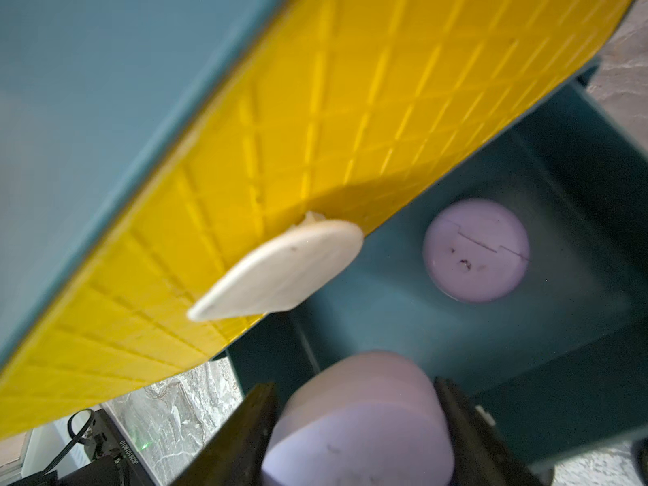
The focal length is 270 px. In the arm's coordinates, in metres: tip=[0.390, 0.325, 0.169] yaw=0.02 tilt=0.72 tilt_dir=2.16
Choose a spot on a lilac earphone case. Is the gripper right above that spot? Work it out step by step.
Lilac earphone case: at (357, 420)
Going straight down, the gripper lands at: (357, 394)
Offset right in the image: about 0.014 m
Offset up in the image: about 0.007 m, ignoring height (the point only appears below the landing spot because of the viewpoint)
Image right, in the arm's axes = (cos(yaw), sin(yaw)) = (cos(0.02), sin(0.02)) = (1.000, 0.020)
Image up, in the arm's axes = (-sin(yaw), cos(yaw)) = (-0.020, 1.000)
Move = offset right * image right + offset up * image up = 0.014 * (1.000, 0.020) + 0.007 * (-0.020, 1.000) = (0.014, 0.007) m
New position = tip + move = (0.390, 0.325) + (0.014, 0.007) = (0.404, 0.332) m
Distance to move = sqrt(0.014^2 + 0.007^2) = 0.016 m
Lined up (within 0.02 m)? 0.016 < 0.02, so yes
